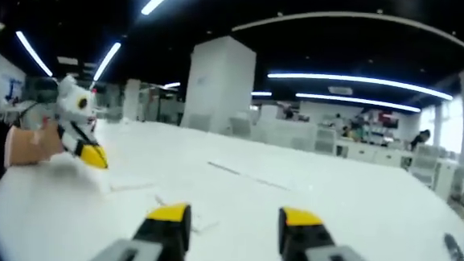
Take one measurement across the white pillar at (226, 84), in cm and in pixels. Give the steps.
True span ≈ 139.7 cm
Edges: (188, 79), (251, 88)
Span in pixels = √((251 − 188)² + (88 − 79)²) = 64 px
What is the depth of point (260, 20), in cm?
254.0
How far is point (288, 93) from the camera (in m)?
4.632
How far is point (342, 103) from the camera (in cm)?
392.2
